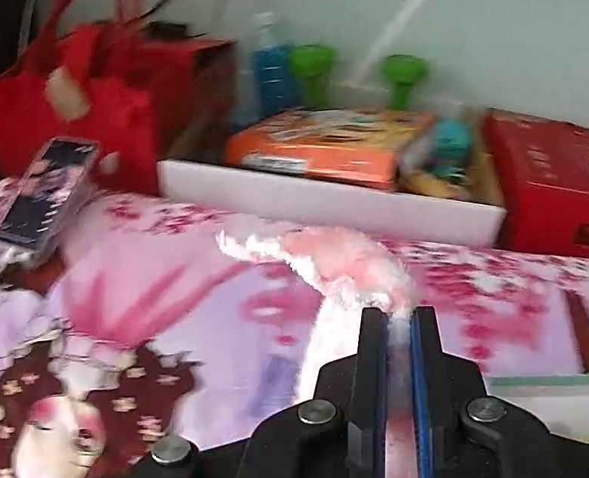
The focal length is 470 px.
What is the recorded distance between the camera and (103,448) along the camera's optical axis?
30.4 cm

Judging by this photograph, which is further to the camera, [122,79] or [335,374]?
[122,79]

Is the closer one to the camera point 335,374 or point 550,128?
point 335,374

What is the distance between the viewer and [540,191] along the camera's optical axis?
0.53 metres

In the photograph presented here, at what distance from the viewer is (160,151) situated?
1.766 ft

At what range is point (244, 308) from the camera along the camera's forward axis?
420 mm

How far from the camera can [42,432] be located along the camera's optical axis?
0.31 meters

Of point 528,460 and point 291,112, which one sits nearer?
point 528,460

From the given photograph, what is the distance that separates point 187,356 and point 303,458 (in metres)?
0.32

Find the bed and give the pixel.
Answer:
(182, 287)

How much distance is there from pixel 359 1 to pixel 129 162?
428mm

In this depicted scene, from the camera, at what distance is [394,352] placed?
111 mm

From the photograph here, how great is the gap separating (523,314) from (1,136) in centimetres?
69.5

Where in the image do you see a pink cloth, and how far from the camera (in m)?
(348, 265), 0.133 m

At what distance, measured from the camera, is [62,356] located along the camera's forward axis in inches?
14.16

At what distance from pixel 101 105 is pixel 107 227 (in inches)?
6.15

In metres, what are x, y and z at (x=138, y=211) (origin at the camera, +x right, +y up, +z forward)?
(-0.180, 0.029, 0.516)

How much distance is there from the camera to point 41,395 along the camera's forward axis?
0.33 m

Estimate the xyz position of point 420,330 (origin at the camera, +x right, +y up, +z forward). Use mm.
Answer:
(28, -21, 103)
